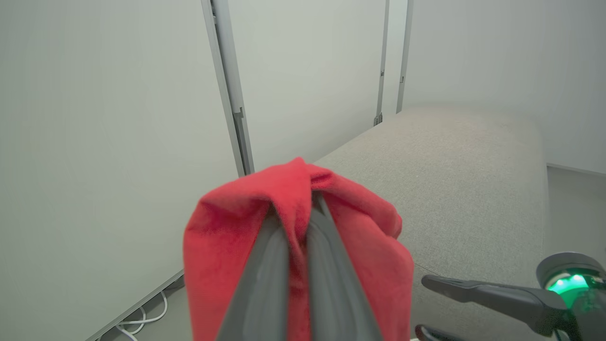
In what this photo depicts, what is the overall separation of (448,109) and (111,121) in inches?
47.65

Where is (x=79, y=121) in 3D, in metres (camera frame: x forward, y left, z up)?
(0.447, 0.454, 0.085)

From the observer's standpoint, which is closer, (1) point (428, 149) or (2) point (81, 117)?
(2) point (81, 117)

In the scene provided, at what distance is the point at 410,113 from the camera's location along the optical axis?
103.8 cm

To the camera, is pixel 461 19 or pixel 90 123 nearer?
pixel 90 123

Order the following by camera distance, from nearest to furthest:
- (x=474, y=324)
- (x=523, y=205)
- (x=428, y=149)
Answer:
(x=474, y=324), (x=523, y=205), (x=428, y=149)

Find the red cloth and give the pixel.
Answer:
(293,189)

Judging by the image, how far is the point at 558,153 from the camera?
3.343 ft

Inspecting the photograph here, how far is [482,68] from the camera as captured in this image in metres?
1.085

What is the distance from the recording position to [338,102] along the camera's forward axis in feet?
3.823

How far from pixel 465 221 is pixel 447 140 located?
14.67 inches

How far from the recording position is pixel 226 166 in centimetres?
75.4

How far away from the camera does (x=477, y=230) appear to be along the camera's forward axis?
394mm

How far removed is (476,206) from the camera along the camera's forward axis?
44.3 cm

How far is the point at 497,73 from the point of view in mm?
1053

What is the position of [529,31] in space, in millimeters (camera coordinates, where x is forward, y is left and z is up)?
(919, -951, 559)

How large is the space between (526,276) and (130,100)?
31.67 inches

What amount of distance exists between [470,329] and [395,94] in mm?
1340
